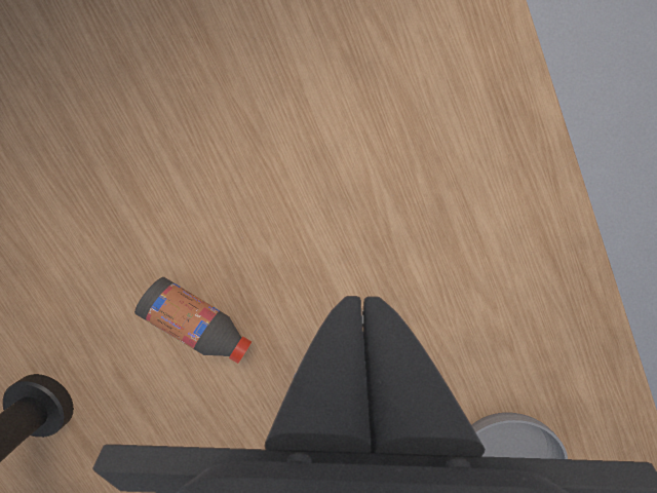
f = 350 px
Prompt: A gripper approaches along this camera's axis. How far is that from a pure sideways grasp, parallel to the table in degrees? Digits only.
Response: 75

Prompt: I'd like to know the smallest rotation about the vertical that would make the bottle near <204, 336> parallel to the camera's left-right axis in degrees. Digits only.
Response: 32

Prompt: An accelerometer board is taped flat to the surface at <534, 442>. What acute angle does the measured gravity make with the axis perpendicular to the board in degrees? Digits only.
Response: 0

